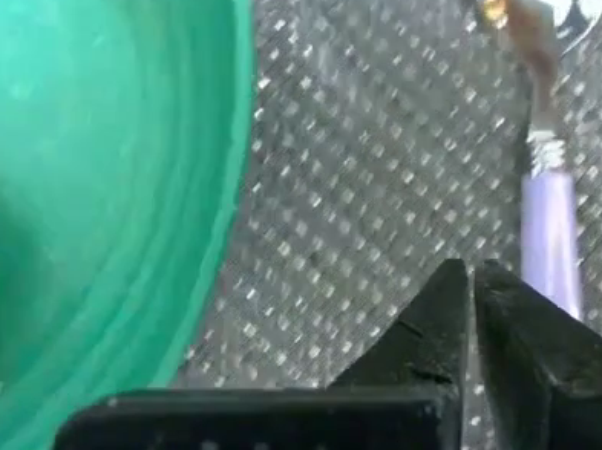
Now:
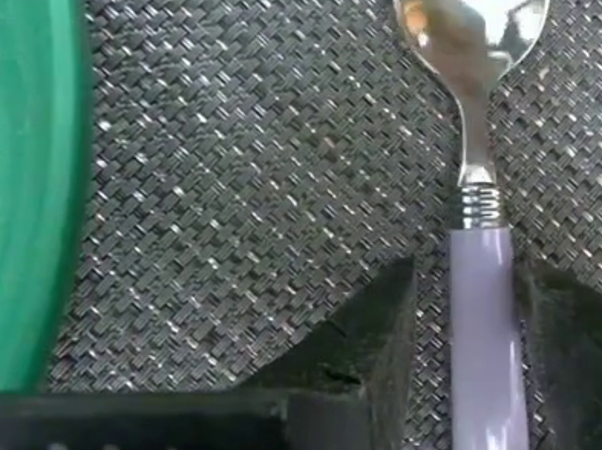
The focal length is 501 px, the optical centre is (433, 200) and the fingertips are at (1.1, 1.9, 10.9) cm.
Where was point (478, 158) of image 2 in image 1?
[544, 121]
